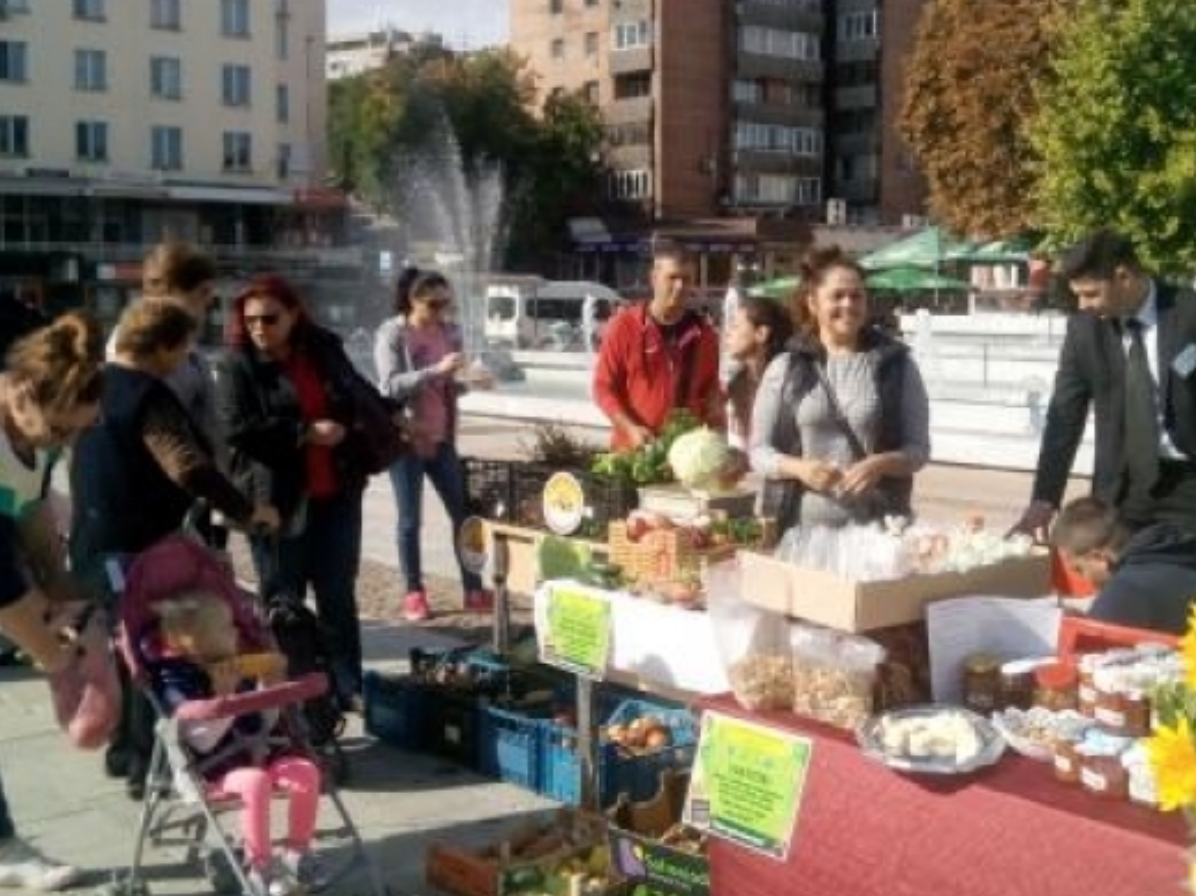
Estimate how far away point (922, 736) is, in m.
2.865
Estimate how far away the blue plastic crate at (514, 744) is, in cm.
527.3
